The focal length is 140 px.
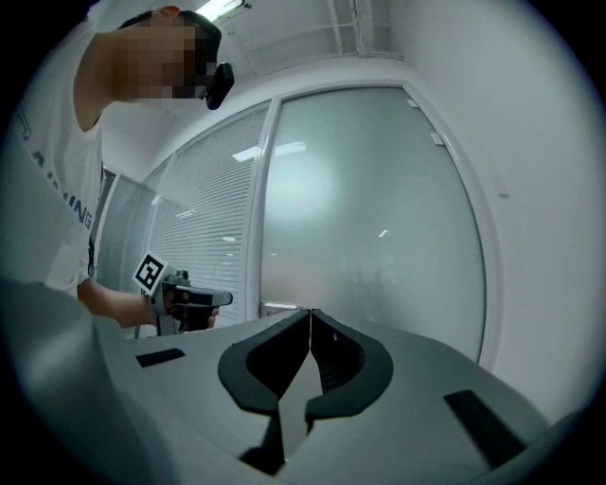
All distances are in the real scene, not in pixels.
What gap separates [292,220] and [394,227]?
1.226 feet

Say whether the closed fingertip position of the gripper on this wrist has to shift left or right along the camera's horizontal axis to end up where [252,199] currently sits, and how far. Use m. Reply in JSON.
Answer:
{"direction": "left", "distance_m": 0.221}

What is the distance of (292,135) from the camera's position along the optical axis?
2.158 feet

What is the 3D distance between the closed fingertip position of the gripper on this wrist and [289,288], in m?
0.413

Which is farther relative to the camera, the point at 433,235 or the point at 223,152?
the point at 223,152

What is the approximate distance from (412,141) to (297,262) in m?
0.737

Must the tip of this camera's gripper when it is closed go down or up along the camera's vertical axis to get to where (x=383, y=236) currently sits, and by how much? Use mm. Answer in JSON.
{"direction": "up", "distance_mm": 69}

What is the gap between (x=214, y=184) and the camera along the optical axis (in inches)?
26.68

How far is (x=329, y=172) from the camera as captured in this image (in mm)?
553

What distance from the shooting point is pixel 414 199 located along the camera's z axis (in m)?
0.439

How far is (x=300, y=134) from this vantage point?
2.116 feet

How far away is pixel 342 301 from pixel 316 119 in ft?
2.930

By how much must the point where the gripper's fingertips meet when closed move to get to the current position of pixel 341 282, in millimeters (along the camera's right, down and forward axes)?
(121, 86, 349)

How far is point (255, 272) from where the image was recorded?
507 mm

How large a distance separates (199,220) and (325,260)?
67.9 cm

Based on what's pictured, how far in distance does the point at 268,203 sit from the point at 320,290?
0.411 meters

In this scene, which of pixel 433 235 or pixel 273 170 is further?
pixel 273 170

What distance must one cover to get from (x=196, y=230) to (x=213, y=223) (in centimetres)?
13.7

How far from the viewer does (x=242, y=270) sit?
0.501 meters

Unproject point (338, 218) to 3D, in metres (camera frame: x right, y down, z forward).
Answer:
(0.114, -0.082, 0.505)

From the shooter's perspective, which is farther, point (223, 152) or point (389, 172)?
point (223, 152)

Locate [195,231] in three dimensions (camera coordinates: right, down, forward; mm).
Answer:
(-589, -50, 642)

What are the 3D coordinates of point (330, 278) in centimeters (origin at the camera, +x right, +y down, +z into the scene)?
(8.1, 12.8, 46.7)

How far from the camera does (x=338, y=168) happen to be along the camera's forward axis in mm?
548

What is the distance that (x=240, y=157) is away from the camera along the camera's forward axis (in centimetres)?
66.7
